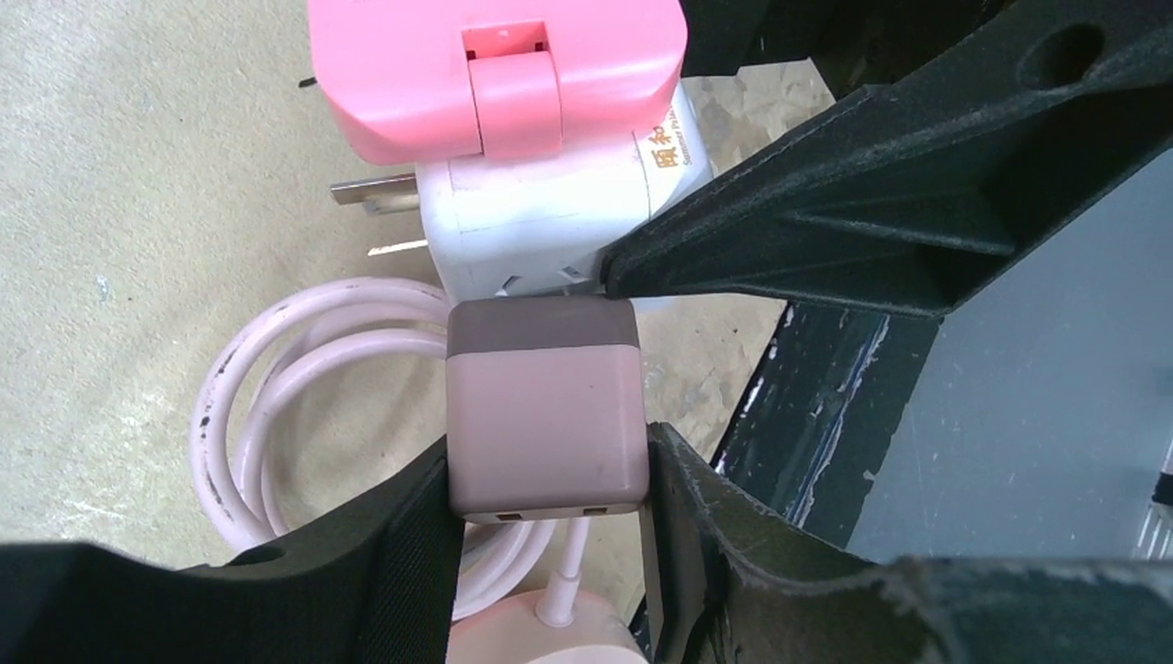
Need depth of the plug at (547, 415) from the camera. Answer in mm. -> 117 mm
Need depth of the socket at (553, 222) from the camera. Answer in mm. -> 110 mm
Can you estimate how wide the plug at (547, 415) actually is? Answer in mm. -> 39 mm
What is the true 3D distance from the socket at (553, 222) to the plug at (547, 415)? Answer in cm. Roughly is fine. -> 4 cm
